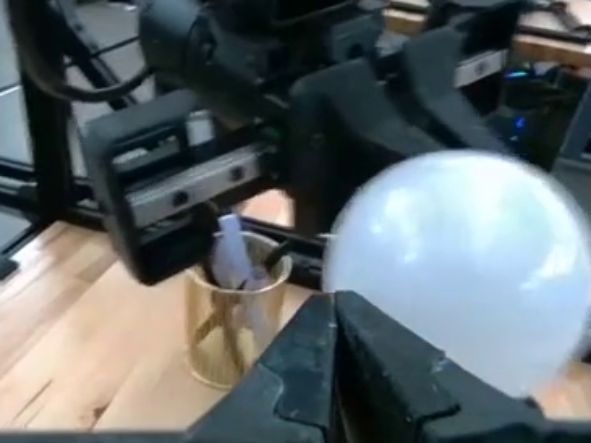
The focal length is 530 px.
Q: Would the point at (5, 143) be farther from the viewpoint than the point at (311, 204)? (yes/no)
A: Yes.
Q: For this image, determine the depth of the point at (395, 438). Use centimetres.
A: About 6.6 cm.
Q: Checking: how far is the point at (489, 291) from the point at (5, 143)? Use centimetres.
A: About 254.1 cm.
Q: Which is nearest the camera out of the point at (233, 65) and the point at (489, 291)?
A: The point at (489, 291).
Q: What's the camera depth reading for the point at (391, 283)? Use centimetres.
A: About 11.2 cm.
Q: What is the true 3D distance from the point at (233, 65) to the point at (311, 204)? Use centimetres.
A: About 5.5 cm.
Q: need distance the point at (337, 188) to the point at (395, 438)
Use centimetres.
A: About 11.0 cm.
